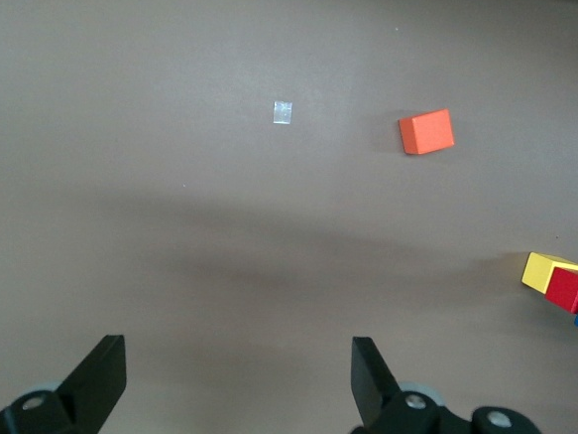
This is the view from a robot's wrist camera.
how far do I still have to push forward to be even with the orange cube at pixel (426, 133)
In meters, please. Still 0.35 m.
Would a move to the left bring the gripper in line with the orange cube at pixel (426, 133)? Nope.
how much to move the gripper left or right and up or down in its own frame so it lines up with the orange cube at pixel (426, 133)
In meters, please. It's 0.22 m right and 0.12 m up in the gripper's frame.
